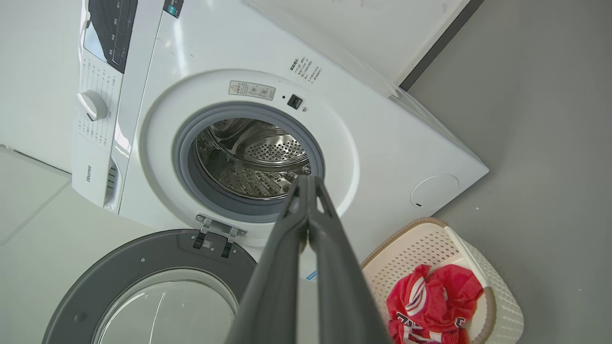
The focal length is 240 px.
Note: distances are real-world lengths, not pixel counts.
The point at (x=379, y=128) from the point at (x=483, y=275), distance? roughly 28.8 cm
Checking: how far is the point at (x=379, y=128) from my camera right now? Maybe 45.4 cm.
From the camera, how far is the point at (x=332, y=107)? That's 42.8 cm.
What depth would a depth sensor at the camera report for the point at (x=543, y=327)? 35.9 cm, roughly.
Check whether the point at (x=559, y=40) lies at a greater depth than the point at (x=472, y=331). Reply YES or NO. YES
